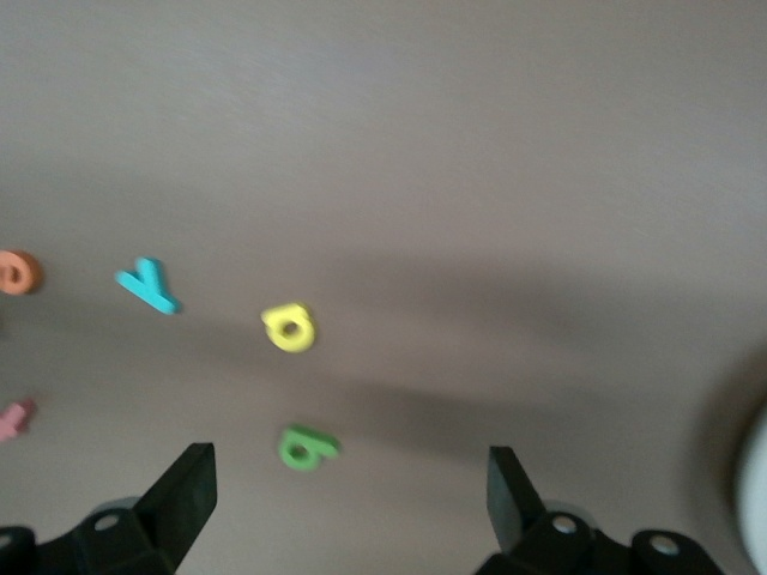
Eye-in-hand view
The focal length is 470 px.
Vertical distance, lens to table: 25.4 centimetres
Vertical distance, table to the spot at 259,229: 0.0 centimetres
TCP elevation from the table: 10.8 centimetres
